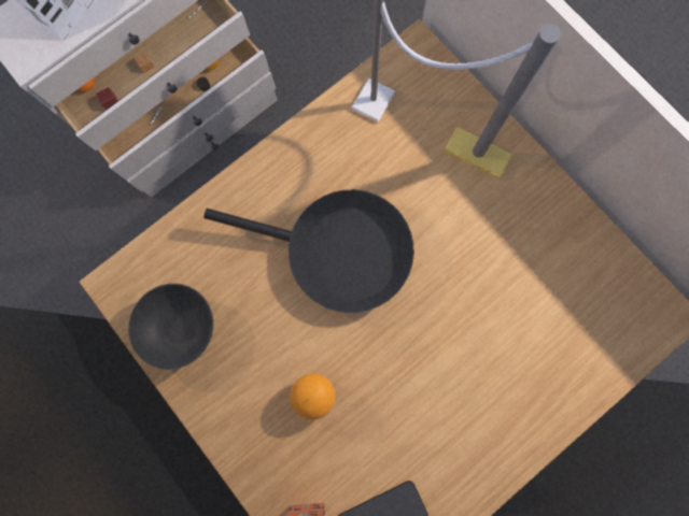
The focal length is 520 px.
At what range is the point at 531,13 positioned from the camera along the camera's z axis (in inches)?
34.14

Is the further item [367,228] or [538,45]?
[367,228]

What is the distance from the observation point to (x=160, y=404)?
1.252 meters

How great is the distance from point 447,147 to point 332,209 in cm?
26.4

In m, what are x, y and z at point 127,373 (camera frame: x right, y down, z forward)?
(-0.503, 0.268, 1.212)

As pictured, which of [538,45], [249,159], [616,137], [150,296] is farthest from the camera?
[249,159]

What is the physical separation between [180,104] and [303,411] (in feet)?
3.777

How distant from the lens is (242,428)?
0.987 m

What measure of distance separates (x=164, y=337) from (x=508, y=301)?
672 millimetres

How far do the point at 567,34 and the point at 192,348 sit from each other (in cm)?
85.4

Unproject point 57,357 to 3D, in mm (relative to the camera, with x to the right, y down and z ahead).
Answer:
(-542, 188, 988)

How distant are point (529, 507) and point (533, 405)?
1.548 feet

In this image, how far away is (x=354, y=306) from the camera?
992 mm

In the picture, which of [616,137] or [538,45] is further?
[616,137]

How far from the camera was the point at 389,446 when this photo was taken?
974 mm

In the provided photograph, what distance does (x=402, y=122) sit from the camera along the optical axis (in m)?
1.085

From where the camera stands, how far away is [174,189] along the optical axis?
1.867m

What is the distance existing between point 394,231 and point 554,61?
16.18 inches

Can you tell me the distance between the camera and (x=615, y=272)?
1.019 m

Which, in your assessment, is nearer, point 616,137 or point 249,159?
point 616,137

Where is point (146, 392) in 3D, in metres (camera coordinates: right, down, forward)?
(-0.464, 0.318, 1.230)

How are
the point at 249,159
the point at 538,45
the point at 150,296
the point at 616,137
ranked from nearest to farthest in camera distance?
the point at 538,45 → the point at 616,137 → the point at 150,296 → the point at 249,159

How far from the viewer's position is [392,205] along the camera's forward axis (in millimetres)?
1008
